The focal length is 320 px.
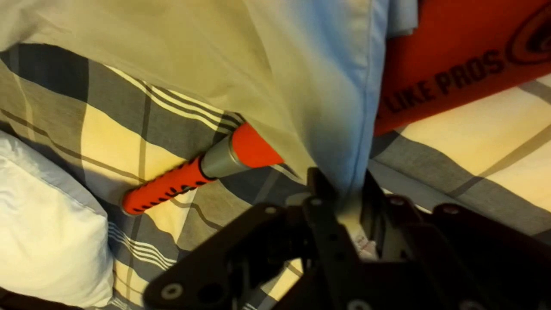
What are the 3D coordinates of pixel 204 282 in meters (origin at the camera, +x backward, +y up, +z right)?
(-0.085, -0.034, -0.020)

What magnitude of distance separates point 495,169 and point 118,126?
376mm

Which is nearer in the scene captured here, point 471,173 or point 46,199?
point 471,173

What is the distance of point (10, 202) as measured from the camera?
0.437 metres

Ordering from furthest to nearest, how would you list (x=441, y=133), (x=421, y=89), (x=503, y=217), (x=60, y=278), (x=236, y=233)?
1. (x=60, y=278)
2. (x=503, y=217)
3. (x=441, y=133)
4. (x=421, y=89)
5. (x=236, y=233)

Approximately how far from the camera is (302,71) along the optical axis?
151 mm

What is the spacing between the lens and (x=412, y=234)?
98mm

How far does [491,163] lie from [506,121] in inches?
1.58

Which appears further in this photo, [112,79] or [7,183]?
[7,183]

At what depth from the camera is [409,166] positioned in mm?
275

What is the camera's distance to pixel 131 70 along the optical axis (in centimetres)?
29.4

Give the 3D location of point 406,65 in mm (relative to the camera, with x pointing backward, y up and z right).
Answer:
(-184, 53, 75)

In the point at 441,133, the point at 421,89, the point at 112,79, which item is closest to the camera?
the point at 421,89

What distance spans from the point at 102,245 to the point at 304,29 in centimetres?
50.8

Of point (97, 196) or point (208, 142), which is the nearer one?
point (208, 142)

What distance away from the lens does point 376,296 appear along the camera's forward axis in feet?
0.251

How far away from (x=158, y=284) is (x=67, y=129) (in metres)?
0.386

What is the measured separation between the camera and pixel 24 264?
50.1cm

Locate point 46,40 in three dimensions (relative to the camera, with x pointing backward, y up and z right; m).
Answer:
(-0.312, 0.114, -0.228)

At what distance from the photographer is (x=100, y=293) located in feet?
2.009

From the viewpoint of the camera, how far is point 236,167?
29.7cm

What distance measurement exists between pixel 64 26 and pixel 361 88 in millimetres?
282

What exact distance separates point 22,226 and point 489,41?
58.6cm
